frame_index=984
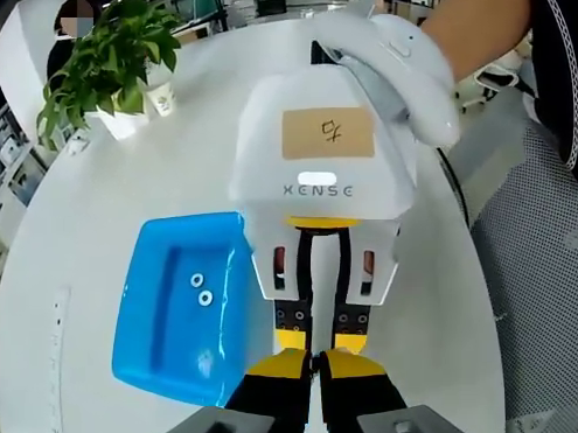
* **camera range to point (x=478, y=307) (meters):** 0.182
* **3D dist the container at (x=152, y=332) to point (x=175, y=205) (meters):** 0.173
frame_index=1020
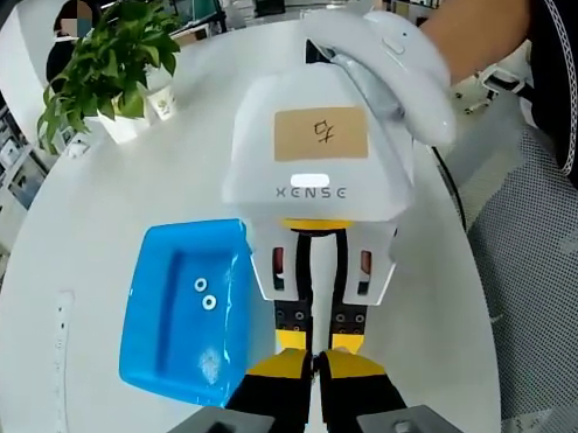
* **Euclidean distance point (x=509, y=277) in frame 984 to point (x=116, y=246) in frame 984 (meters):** 0.516
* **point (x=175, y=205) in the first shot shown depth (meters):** 0.320
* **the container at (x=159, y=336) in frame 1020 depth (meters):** 0.219
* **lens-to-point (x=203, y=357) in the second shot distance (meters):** 0.204
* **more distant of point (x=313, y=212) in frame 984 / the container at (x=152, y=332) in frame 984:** container at (x=152, y=332) in frame 984
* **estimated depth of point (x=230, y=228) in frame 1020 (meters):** 0.232
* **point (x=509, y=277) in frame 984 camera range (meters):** 0.188
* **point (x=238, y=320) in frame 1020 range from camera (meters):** 0.202
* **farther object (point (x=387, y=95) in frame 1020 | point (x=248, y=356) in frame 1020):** point (x=248, y=356) in frame 1020
